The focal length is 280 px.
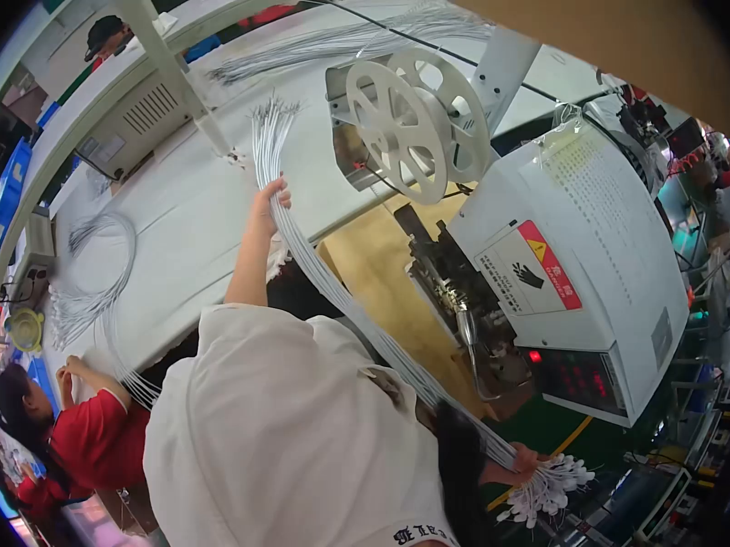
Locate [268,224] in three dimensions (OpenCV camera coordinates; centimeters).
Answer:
(-17.3, -8.9, 47.8)

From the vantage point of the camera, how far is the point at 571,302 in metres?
0.202

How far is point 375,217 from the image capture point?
0.681 meters

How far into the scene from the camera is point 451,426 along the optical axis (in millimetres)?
339

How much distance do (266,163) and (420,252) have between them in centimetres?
35.7

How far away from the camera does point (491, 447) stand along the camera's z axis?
1.227ft

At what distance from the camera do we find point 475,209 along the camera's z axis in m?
0.274

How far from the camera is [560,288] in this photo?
0.210 metres

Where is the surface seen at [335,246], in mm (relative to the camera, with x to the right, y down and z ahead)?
(-71, -64, 669)

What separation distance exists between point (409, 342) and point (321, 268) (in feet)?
0.897

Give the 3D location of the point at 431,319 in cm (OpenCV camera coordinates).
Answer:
(15.5, 10.6, 63.0)

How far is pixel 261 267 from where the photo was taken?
43.9 cm

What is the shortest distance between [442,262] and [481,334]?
0.164m

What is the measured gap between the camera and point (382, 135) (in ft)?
0.833

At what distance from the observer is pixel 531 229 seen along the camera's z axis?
211 mm
